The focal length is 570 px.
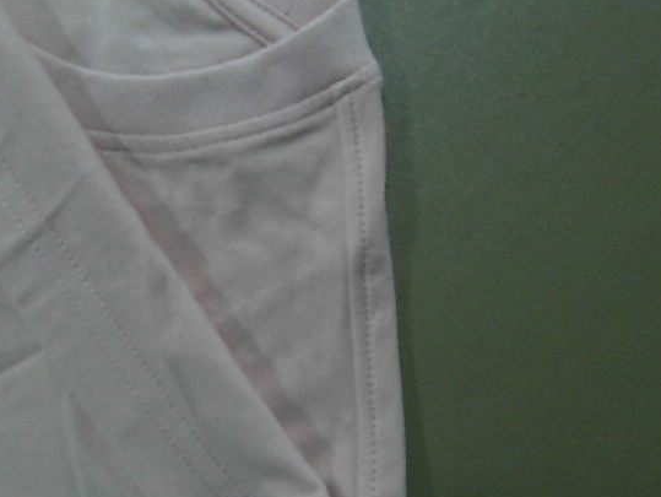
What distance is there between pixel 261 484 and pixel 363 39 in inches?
4.72

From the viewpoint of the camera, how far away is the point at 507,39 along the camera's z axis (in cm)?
14.9

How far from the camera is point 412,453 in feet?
0.497

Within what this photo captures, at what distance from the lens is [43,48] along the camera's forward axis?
14.9 cm

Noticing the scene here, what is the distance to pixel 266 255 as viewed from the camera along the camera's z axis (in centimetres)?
15.0

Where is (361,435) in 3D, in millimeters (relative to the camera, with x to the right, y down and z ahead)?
(8, 49, 151)

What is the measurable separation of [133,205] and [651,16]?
145mm

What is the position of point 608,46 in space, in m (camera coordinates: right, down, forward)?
(0.073, -0.053, 0.149)

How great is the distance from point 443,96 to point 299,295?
0.212 ft

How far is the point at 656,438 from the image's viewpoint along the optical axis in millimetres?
151

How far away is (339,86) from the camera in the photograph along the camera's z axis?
14.8 cm

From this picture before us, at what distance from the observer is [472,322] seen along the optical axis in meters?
0.151

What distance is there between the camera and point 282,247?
0.150 metres

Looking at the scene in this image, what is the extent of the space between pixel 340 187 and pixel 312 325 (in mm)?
37

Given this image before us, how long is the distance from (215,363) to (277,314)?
2.1cm

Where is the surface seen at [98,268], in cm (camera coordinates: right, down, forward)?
(-6.2, 0.5, 14.9)

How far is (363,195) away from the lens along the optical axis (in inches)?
5.86

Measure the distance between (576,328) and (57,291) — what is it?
0.138 metres
